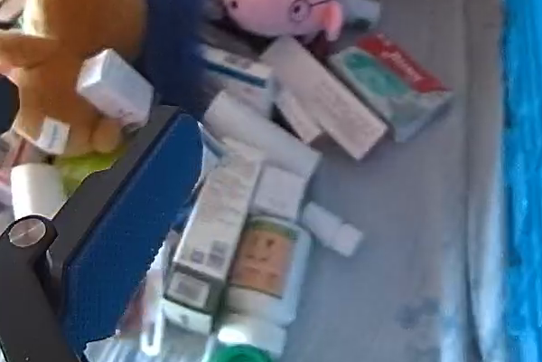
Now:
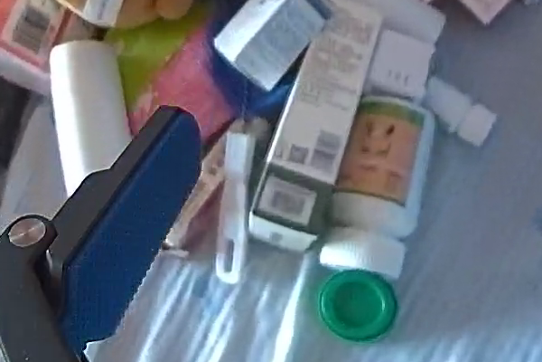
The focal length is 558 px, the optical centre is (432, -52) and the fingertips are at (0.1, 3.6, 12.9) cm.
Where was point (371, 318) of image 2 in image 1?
out of view
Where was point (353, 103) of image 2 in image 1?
[240, 221]
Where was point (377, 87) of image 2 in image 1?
[260, 210]
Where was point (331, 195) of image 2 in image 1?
[224, 288]
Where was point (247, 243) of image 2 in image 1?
[164, 325]
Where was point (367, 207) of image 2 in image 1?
[252, 299]
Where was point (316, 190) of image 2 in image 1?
[210, 283]
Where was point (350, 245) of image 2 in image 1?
[240, 327]
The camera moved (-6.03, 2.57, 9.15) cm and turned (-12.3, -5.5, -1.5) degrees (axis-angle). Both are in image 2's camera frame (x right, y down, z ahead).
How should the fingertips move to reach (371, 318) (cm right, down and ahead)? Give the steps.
In image 1: out of view, so can't triangulate
Depth: about 23.2 cm
Right of the camera: about -3.0 cm
Down from the camera: about 18.4 cm
From the fingertips = (right, down, depth) - fingertips = (-3.0, 18.4, 23.2) - (0.1, 3.6, 12.9) = (-3.1, 14.8, 10.3) cm
Between the fingers? no
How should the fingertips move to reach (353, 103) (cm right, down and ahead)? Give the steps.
In image 1: (240, 221)
Lens distortion: too large to triangulate
Depth: about 28.4 cm
Right of the camera: about -4.2 cm
Down from the camera: about 8.2 cm
From the fingertips = (right, down, depth) - fingertips = (-4.2, 8.2, 28.4) - (0.1, 3.6, 12.9) = (-4.3, 4.6, 15.5) cm
Between the fingers? no
